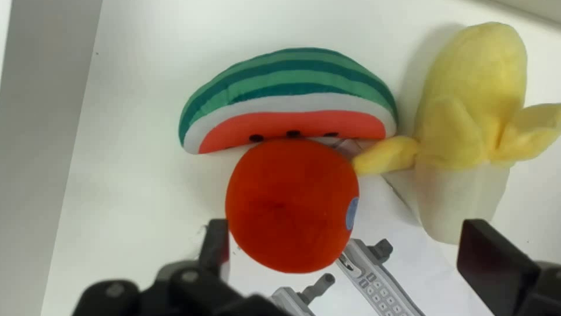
How far do you reckon the spot at (251, 119) is from the spot at (24, 95)? Report lengths in centimeters.
11.8cm
Distance of the spot at (290, 278) relative to the spot at (535, 20)? Report lengths in centimeters.
23.1cm
the depth at the spot at (251, 119)? Report lengths in centimeters.
24.1cm
how far away is the spot at (265, 139) from the camera in this shot
Report lengths in centimeters.
25.5cm
More than 51cm between the camera and the spot at (535, 20)?
no
